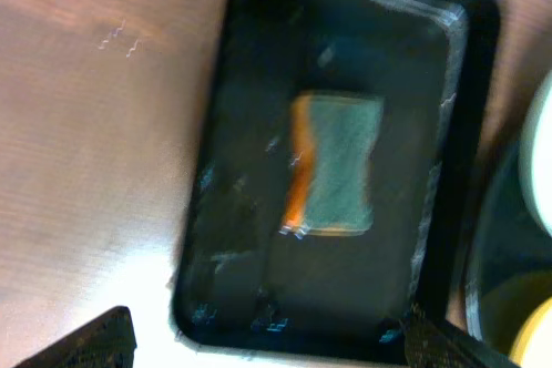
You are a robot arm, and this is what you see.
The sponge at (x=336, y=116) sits 169 mm from the gripper's fingertips.
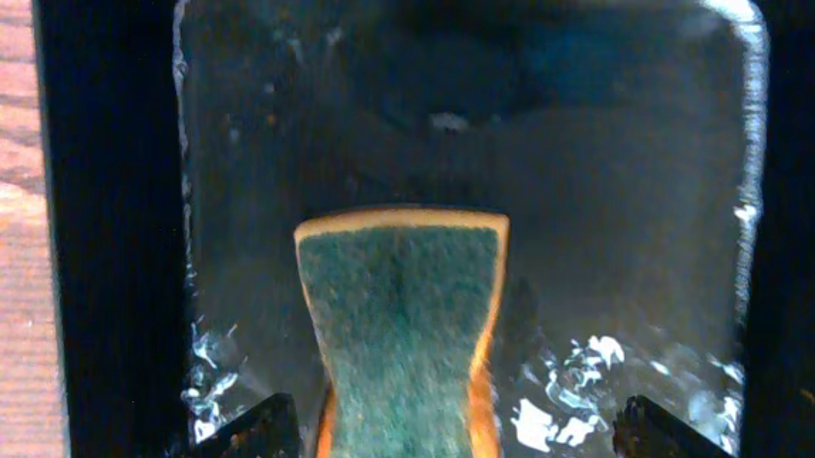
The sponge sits 38 mm from the gripper's fingertips.
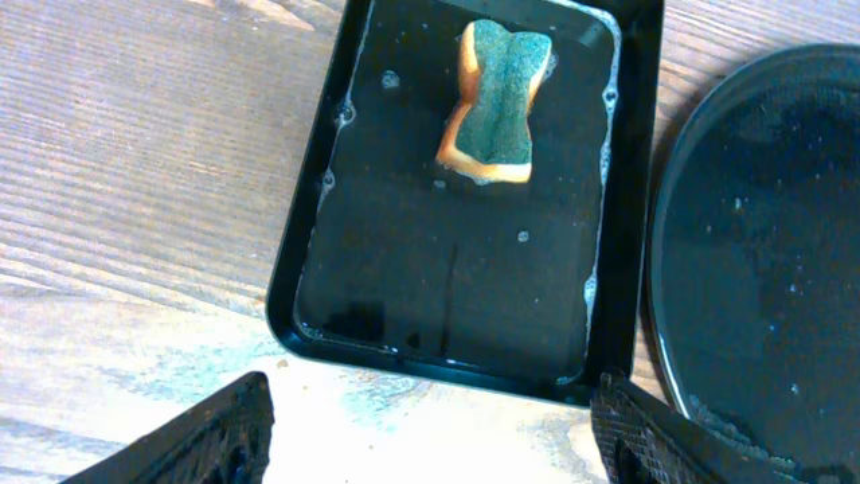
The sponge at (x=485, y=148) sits 175 mm from the gripper's fingertips.
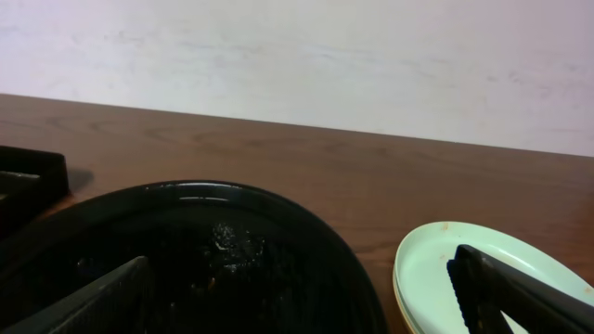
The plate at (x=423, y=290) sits 247 mm from the gripper's fingertips.
